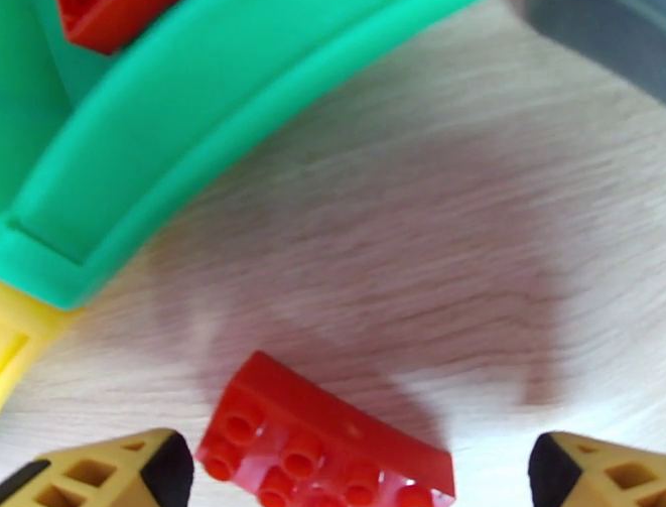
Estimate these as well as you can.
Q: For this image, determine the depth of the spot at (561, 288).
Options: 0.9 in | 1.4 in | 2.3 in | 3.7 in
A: 3.7 in
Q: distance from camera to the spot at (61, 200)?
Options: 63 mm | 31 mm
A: 63 mm
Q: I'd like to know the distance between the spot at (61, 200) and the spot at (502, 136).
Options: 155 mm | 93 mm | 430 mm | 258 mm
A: 93 mm
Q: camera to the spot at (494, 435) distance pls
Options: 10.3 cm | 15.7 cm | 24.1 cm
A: 10.3 cm
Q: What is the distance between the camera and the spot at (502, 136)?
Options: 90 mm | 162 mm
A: 90 mm
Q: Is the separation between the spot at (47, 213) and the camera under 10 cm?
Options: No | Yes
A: Yes
